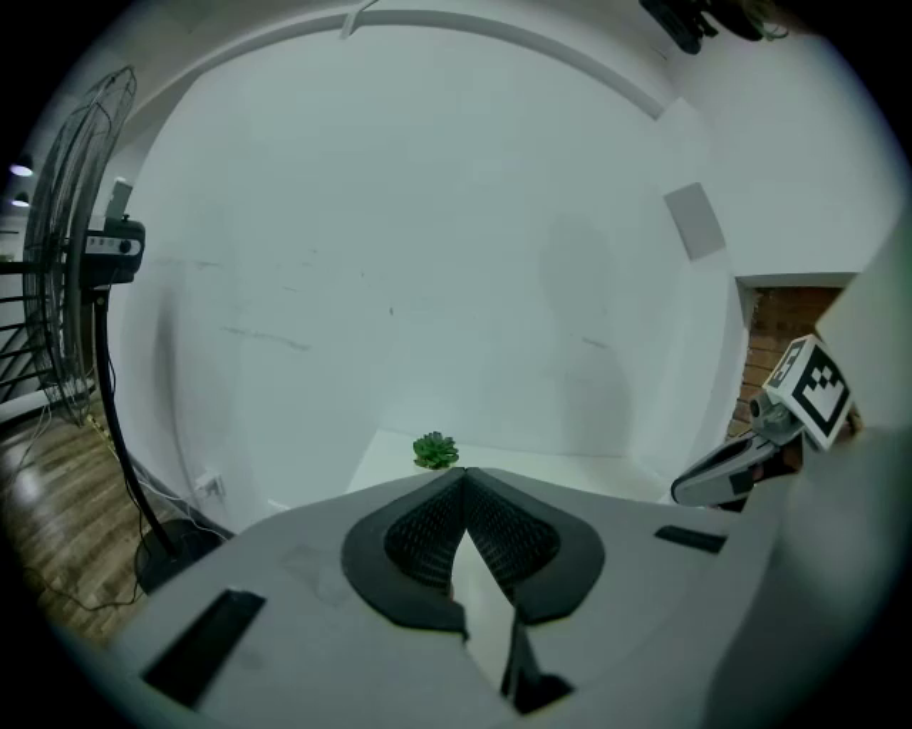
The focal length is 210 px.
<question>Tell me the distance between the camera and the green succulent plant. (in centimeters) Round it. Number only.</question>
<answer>29</answer>
